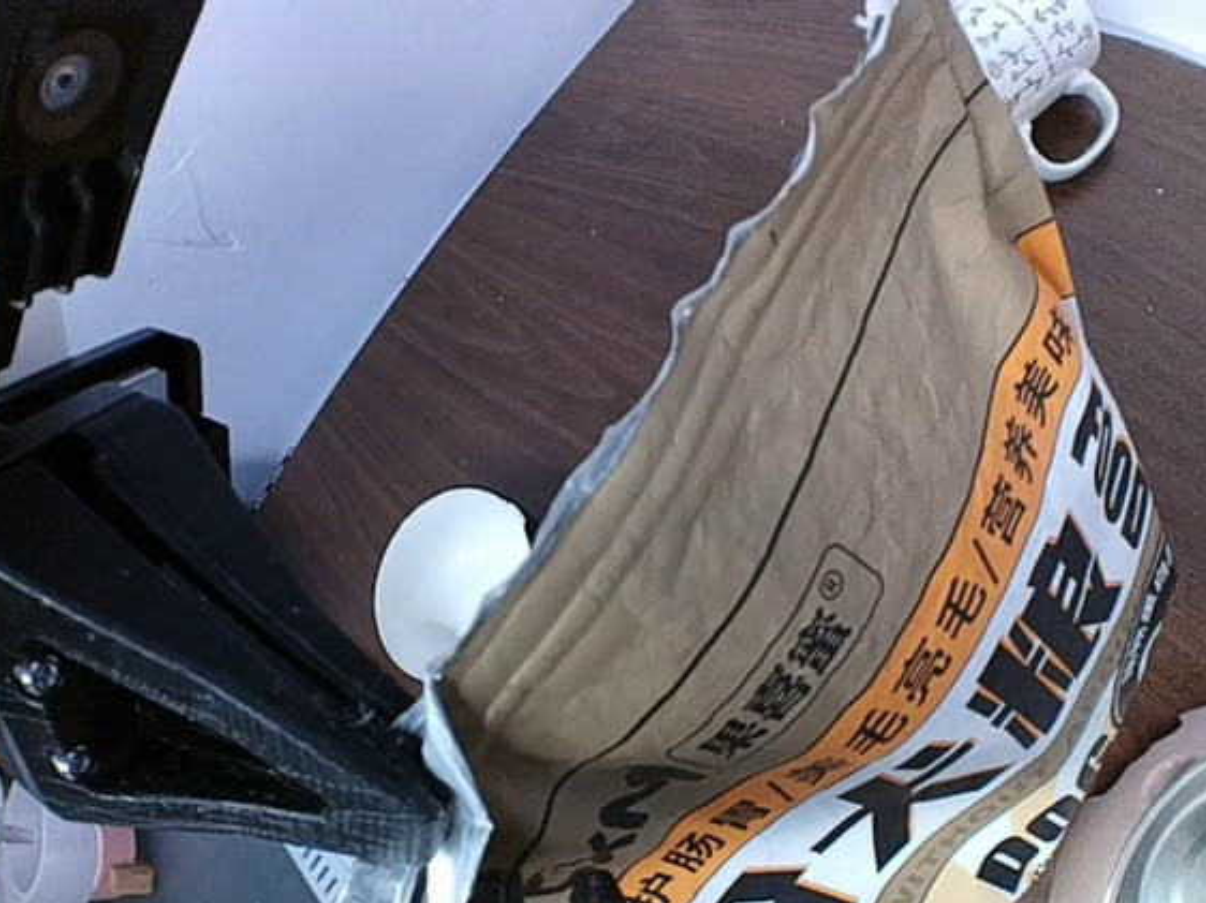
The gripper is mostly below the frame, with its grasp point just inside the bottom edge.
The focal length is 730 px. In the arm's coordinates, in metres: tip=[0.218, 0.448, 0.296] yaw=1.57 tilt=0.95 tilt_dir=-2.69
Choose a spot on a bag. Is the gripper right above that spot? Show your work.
Bag: pixel (807, 665)
Going straight down, the gripper lands at: (642, 877)
Offset right in the image: about 0.037 m
Offset up in the image: about 0.030 m
Image right, in the arm's axes = (cos(yaw), sin(yaw)) = (cos(1.57), sin(1.57)) = (0.001, 1.000)
Image up, in the arm's axes = (-sin(yaw), cos(yaw)) = (-1.000, 0.001)
Move = offset right * image right + offset up * image up = 0.037 * (0.001, 1.000) + 0.030 * (-1.000, 0.001) = (-0.030, 0.037) m
Target = tip + move = (0.218, 0.448) + (-0.030, 0.037) = (0.188, 0.485) m
Distance to move = sqrt((-0.030)^2 + 0.037^2) = 0.048 m
Lined up (within 0.02 m)? 0.048 >= 0.02, so no
